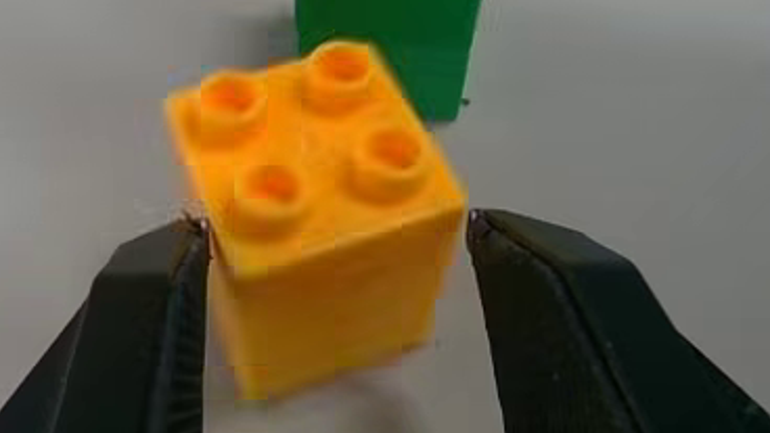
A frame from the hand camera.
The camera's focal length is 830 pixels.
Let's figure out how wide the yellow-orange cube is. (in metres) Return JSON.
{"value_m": 0.030}
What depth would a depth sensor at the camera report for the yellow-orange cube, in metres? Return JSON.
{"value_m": 0.099}
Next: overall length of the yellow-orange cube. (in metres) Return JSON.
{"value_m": 0.047}
